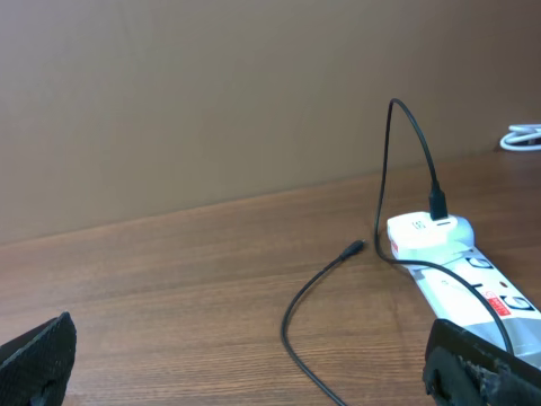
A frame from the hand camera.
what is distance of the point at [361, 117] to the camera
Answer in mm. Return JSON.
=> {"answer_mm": 582}
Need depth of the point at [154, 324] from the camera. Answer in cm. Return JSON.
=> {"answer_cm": 39.5}
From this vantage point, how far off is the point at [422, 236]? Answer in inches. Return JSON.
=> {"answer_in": 13.3}
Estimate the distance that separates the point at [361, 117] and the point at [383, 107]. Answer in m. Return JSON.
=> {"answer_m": 0.036}
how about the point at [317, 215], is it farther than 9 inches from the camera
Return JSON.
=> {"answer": true}
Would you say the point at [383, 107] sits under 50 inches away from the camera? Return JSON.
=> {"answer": true}
